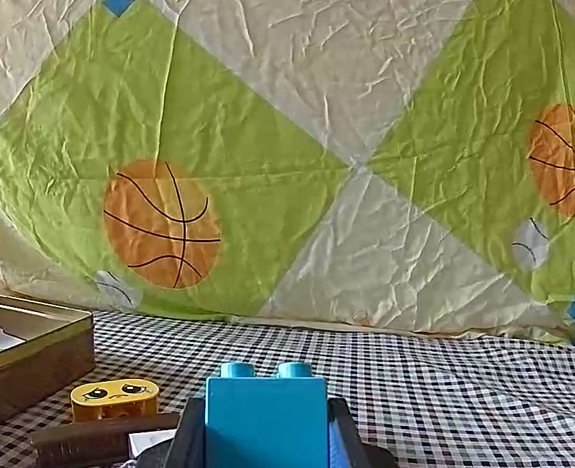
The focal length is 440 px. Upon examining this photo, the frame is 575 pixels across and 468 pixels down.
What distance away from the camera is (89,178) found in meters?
0.517

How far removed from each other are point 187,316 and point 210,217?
134 millimetres

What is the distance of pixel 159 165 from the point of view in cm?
51.7

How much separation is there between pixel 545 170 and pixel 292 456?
1.853 ft

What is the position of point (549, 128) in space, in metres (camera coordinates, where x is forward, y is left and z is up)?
(0.514, -0.360, 0.157)

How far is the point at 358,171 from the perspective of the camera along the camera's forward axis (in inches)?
20.49

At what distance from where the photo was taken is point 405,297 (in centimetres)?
52.8

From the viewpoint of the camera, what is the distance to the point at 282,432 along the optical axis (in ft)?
0.322

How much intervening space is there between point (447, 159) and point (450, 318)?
20.1 centimetres

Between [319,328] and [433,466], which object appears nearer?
[433,466]

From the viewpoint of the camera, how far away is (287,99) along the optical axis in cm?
51.6

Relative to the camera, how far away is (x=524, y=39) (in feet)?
1.679

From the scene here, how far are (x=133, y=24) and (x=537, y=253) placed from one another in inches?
24.06

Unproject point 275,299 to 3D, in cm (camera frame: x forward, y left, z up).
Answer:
(53.0, 1.5, -8.0)

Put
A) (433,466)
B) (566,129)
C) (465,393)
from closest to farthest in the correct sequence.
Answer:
(433,466), (465,393), (566,129)

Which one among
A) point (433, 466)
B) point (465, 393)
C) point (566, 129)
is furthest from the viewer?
point (566, 129)

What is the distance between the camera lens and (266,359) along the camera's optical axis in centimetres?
43.4

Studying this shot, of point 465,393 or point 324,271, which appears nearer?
point 465,393

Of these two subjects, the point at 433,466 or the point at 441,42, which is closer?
the point at 433,466

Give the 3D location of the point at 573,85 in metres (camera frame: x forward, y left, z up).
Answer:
(0.511, -0.412, 0.229)

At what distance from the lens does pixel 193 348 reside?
0.452m

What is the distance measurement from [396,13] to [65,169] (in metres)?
0.475

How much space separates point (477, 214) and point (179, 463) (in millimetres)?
520
